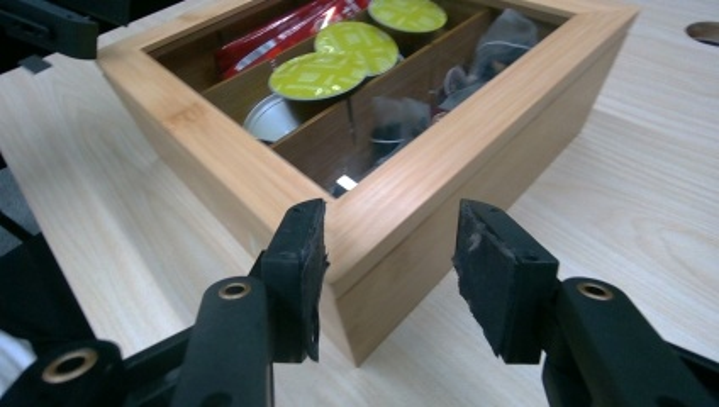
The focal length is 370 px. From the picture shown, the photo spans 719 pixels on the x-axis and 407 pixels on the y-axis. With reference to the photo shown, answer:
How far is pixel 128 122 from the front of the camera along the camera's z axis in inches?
12.84

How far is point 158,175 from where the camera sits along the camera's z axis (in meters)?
0.278

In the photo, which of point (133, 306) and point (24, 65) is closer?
point (133, 306)

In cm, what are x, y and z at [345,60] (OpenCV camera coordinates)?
(-0.8, -8.0, 20.6)

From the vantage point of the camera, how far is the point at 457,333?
0.184 m

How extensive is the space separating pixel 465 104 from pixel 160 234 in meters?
0.205

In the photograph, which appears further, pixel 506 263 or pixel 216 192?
pixel 216 192

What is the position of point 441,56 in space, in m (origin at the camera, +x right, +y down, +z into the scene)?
(0.051, -0.091, 0.228)

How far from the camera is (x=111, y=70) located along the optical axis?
0.682 feet

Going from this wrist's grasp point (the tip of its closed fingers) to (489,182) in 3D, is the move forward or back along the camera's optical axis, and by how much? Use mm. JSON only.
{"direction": "forward", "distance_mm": 61}

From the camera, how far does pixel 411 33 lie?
23.6 cm

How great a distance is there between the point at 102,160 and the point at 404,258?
0.277m

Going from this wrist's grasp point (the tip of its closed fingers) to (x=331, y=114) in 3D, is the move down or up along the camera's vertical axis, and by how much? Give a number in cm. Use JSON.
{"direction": "up", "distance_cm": 5.2}

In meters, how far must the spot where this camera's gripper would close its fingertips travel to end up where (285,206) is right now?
0.033

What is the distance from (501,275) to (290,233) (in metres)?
0.045

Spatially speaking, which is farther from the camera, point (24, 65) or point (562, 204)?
point (24, 65)

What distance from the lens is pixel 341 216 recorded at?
12.8 centimetres

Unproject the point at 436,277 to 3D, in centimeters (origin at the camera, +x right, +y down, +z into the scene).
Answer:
(4.1, 3.9, 19.3)

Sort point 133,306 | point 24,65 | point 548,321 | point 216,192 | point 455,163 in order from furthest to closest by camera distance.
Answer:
point 24,65 → point 133,306 → point 216,192 → point 455,163 → point 548,321

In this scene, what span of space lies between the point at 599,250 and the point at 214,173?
20.5cm

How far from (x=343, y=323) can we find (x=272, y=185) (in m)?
0.058

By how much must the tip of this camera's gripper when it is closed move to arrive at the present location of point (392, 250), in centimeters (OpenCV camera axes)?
(0.3, 1.0, 2.1)

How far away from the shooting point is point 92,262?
0.232 meters

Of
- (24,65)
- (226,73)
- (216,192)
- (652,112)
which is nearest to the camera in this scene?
(216,192)

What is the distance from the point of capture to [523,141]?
0.178 meters

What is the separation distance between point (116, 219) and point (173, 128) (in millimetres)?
128

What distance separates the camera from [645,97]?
287 mm
